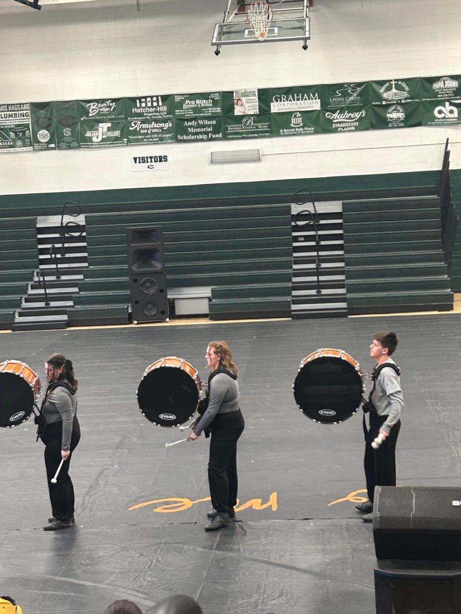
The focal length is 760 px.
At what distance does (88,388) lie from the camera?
9.96 m

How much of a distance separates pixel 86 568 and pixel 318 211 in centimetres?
1229

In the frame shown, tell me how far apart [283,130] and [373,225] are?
3111 millimetres

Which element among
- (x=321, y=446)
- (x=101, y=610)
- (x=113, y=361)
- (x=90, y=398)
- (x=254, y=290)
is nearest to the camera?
(x=101, y=610)

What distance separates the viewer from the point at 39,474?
7125mm

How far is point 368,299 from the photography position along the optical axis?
14.6 metres

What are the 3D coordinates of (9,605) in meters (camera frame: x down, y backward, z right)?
(1.28, -3.24, -0.95)

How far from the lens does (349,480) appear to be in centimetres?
652

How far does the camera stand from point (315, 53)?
16.8m

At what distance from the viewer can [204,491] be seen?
21.3ft

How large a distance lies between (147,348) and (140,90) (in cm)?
751

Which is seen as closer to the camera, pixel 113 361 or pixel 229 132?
pixel 113 361

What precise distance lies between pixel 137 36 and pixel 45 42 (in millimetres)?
2124

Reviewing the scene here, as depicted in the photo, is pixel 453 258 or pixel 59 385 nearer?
pixel 59 385

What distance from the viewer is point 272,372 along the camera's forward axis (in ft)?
33.8

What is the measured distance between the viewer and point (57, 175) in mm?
17500

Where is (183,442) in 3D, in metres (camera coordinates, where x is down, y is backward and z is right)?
(1.40, -7.79, -0.49)

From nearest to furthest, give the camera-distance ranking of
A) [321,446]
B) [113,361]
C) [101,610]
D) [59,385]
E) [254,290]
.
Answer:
1. [101,610]
2. [59,385]
3. [321,446]
4. [113,361]
5. [254,290]

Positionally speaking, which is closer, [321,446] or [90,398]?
[321,446]

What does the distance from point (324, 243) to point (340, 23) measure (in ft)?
16.2

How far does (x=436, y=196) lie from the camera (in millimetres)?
15883

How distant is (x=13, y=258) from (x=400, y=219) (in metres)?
8.41

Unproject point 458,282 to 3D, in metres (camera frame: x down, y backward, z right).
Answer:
(-0.54, -16.61, 4.99)
